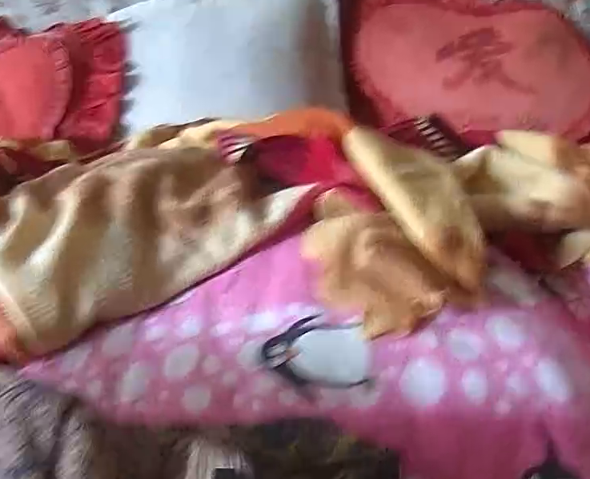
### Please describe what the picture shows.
The picture shows rumpled cream, orange and red fabric items lying on a pink bedspread with white spots and a penguin design, with red cushions and a white pillow behind them.

### For this image, determine the depth of the heart-shaped cushions @ (475, 55). [inches] No need to be exact. Spell it out.
twenty-three inches

### Of the two, the surface at (319, 388) and the surface at (243, 290), which is closest to the camera?
the surface at (319, 388)

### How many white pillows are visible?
One white pillow.

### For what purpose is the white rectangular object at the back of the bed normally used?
It is normally used to support a person's head while resting or sleeping.

### Where along the depth axis is the surface at (487, 415), counting from the camera in inches? No need to be exact. Spell it out.
seven inches

### Determine the distance from the surface at (151, 96) to the surface at (319, 388). [inches] No need to be exact. Spell it out.
eighteen inches

